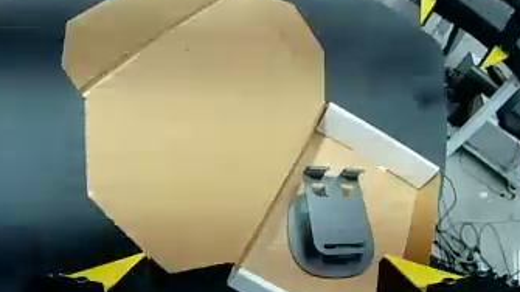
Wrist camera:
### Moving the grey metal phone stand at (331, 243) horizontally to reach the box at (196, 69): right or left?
left

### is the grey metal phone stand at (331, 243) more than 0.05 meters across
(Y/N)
Y.

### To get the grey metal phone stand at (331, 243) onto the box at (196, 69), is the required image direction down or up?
up

